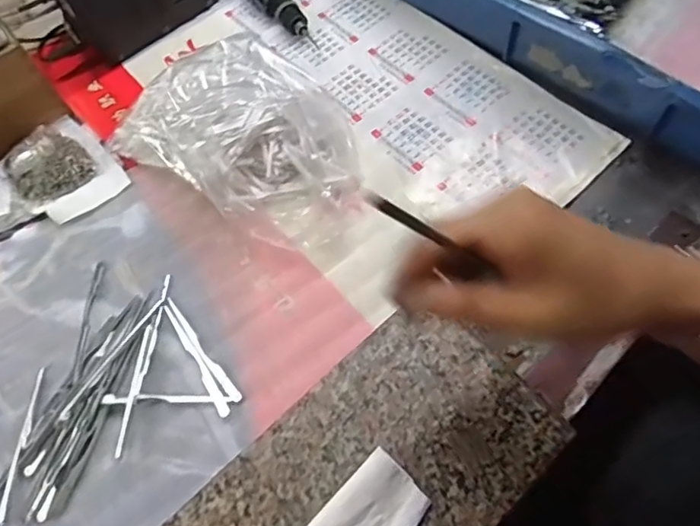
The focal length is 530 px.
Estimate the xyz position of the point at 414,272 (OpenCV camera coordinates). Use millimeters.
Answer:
(29, 3, 242)

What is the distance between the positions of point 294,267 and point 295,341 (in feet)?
0.202

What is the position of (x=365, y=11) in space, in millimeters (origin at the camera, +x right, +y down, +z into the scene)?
(18, -283, 567)

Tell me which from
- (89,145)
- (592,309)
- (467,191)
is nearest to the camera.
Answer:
(592,309)

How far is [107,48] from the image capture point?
54.3cm

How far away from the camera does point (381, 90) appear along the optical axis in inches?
20.41

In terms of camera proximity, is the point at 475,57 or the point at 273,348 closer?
the point at 273,348

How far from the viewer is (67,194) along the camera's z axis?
0.492 metres

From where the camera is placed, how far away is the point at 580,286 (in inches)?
9.11

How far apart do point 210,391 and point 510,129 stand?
0.339 meters

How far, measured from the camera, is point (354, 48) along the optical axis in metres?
0.547

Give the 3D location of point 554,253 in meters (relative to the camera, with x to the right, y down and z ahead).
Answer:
(0.086, -0.005, 0.228)

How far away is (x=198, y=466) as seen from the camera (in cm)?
39.2

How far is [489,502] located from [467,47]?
409mm

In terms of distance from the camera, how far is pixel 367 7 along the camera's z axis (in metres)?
0.570

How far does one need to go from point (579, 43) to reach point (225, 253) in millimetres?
346

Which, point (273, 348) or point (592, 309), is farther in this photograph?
point (273, 348)

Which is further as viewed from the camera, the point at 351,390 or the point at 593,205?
the point at 593,205

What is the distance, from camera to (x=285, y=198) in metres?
0.468

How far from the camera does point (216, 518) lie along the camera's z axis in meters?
0.349

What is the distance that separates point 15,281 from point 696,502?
1.862 ft

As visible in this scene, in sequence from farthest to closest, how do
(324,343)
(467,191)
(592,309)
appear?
(467,191) → (324,343) → (592,309)

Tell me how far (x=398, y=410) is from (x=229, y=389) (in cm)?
12.6
